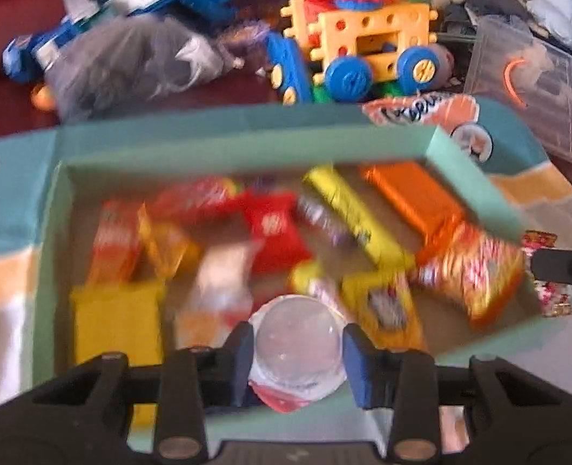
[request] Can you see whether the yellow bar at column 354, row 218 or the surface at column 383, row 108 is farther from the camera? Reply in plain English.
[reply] The surface at column 383, row 108, I'd say.
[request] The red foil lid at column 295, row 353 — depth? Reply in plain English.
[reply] About 6 inches.
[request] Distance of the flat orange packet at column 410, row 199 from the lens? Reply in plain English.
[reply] It's about 14 inches away.
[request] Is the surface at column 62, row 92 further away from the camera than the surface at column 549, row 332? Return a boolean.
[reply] True
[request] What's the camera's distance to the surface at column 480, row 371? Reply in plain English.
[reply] Maybe 3 inches.
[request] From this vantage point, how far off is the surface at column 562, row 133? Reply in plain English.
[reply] It's roughly 27 inches from the lens.
